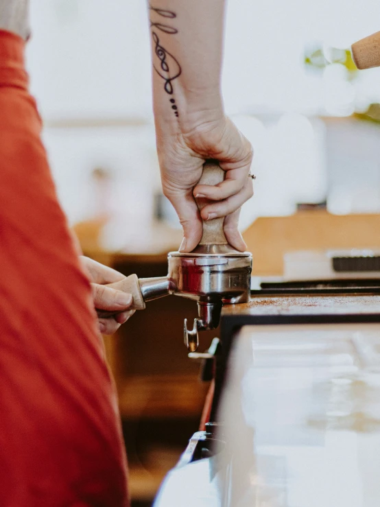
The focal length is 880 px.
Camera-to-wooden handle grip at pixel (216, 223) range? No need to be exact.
Approx. 669 mm.
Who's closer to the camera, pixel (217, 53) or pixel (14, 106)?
Pixel (14, 106).
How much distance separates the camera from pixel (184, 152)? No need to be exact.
Approx. 666 mm.
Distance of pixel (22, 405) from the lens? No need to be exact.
Approx. 482 mm.
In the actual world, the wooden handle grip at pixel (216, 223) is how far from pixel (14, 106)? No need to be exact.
Approx. 216 mm.
